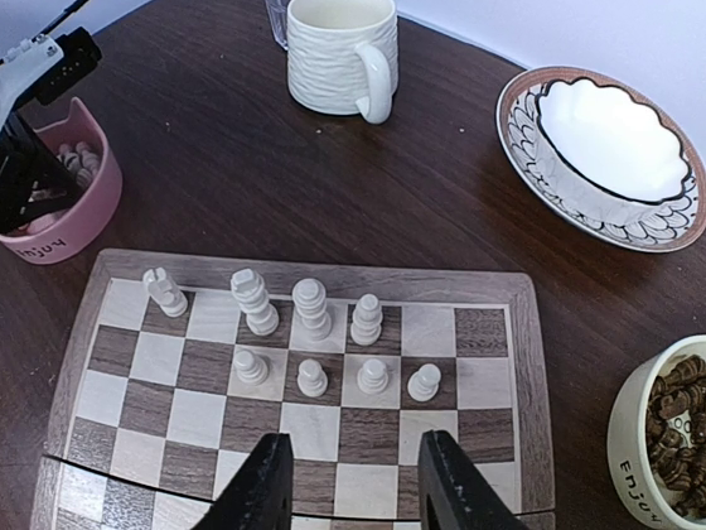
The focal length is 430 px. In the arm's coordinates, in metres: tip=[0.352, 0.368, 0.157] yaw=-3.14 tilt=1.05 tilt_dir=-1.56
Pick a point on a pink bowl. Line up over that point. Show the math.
Pink bowl: at (78, 227)
Going straight down, the gripper lands at: (358, 476)
Gap right in the image ≈ -0.205 m
Gap up in the image ≈ 0.151 m
Image right, in the arm's axes = (cos(yaw), sin(yaw)) = (cos(-3.14), sin(-3.14)) = (-1.000, -0.002)
Image up, in the arm's axes = (-sin(yaw), cos(yaw)) = (0.002, -1.000)
Move = gap right * image right + gap up * image up = -0.205 * (-1.000, -0.002) + 0.151 * (0.002, -1.000) = (0.205, -0.151) m
Target = tip + move = (0.352, 0.368) + (0.205, -0.151) = (0.557, 0.217) m
Distance to move = sqrt(0.205^2 + (-0.151)^2) = 0.255 m
Lined up before the move (within 0.02 m)? 0.255 >= 0.02, so no
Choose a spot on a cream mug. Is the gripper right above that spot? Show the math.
Cream mug: at (333, 62)
Going straight down, the gripper lands at: (358, 476)
Gap right in the image ≈ -0.015 m
Gap up in the image ≈ 0.281 m
Image right, in the arm's axes = (cos(yaw), sin(yaw)) = (cos(-3.14), sin(-3.14)) = (-1.000, -0.002)
Image up, in the arm's axes = (-sin(yaw), cos(yaw)) = (0.002, -1.000)
Move = gap right * image right + gap up * image up = -0.015 * (-1.000, -0.002) + 0.281 * (0.002, -1.000) = (0.016, -0.281) m
Target = tip + move = (0.352, 0.368) + (0.016, -0.281) = (0.368, 0.087) m
Distance to move = sqrt(0.016^2 + (-0.281)^2) = 0.281 m
Lined up (within 0.02 m)? 0.281 >= 0.02, so no
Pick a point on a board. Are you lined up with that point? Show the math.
Board: at (154, 413)
Going straight down, the gripper lands at: (358, 476)
Gap right in the image ≈ -0.111 m
Gap up in the image ≈ 0.027 m
Image right, in the arm's axes = (cos(yaw), sin(yaw)) = (cos(-3.14), sin(-3.14)) = (-1.000, -0.002)
Image up, in the arm's axes = (-sin(yaw), cos(yaw)) = (0.002, -1.000)
Move = gap right * image right + gap up * image up = -0.111 * (-1.000, -0.002) + 0.027 * (0.002, -1.000) = (0.111, -0.027) m
Target = tip + move = (0.352, 0.368) + (0.111, -0.027) = (0.463, 0.341) m
Distance to move = sqrt(0.111^2 + (-0.027)^2) = 0.114 m
Lined up (within 0.02 m)? 0.114 >= 0.02, so no
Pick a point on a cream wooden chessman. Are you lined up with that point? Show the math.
Cream wooden chessman: at (162, 289)
Going straight down, the gripper lands at: (358, 476)
Gap right in the image ≈ -0.105 m
Gap up in the image ≈ 0.089 m
Image right, in the arm's axes = (cos(yaw), sin(yaw)) = (cos(-3.14), sin(-3.14)) = (-1.000, -0.002)
Image up, in the arm's axes = (-sin(yaw), cos(yaw)) = (0.002, -1.000)
Move = gap right * image right + gap up * image up = -0.105 * (-1.000, -0.002) + 0.089 * (0.002, -1.000) = (0.105, -0.089) m
Target = tip + move = (0.352, 0.368) + (0.105, -0.089) = (0.457, 0.279) m
Distance to move = sqrt(0.105^2 + (-0.089)^2) = 0.138 m
Lined up (within 0.02 m)? 0.138 >= 0.02, so no
